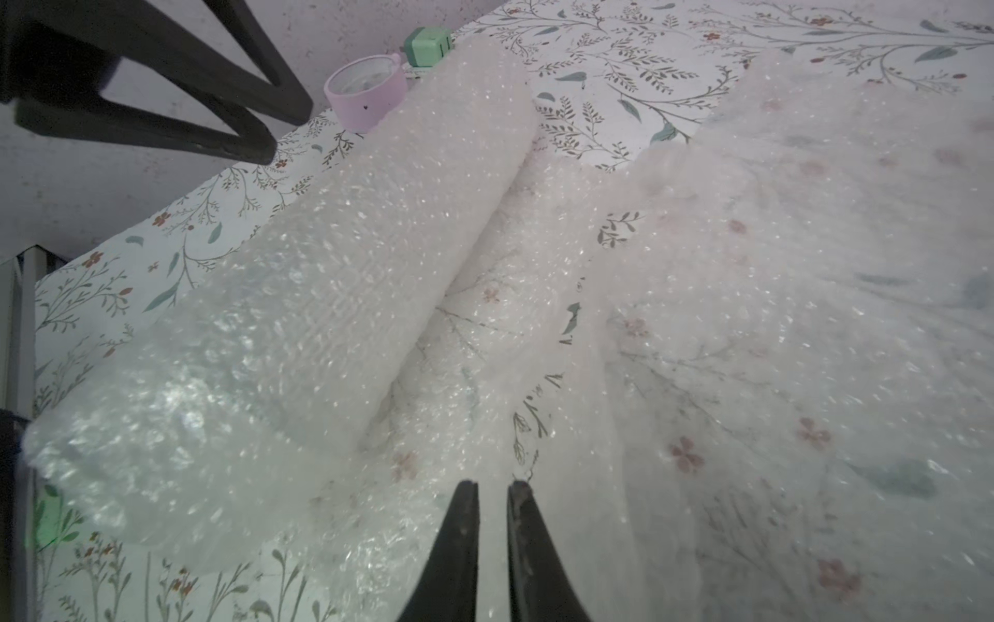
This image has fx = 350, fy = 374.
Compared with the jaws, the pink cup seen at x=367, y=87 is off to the left.
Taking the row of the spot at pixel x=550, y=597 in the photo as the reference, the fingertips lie above it.
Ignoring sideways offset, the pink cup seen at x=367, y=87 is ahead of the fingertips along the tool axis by 14.2 in.
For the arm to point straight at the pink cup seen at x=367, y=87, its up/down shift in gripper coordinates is 4.6 in up.
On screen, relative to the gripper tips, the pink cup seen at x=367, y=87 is higher.
